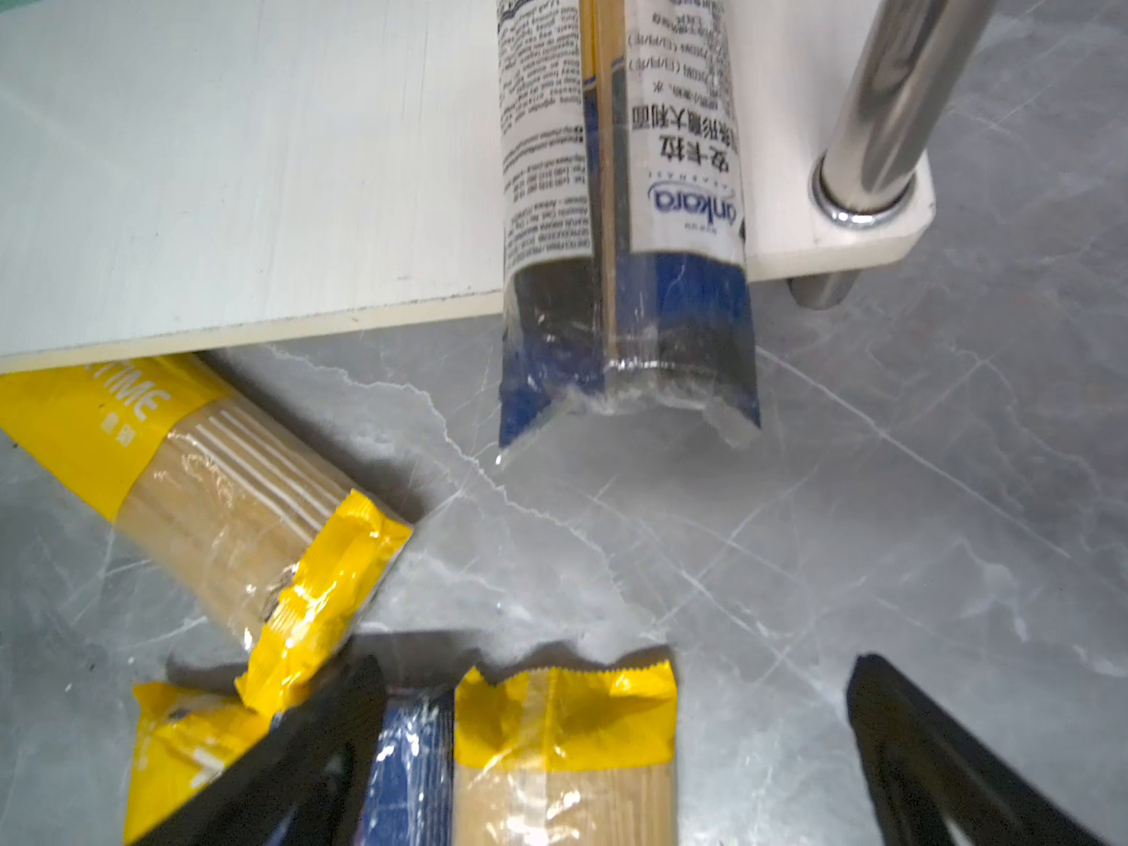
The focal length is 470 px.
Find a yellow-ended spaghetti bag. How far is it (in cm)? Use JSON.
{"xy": [565, 742], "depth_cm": 17.2}
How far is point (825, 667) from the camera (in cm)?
18.1
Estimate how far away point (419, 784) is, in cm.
17.2
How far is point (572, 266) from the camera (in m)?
0.128
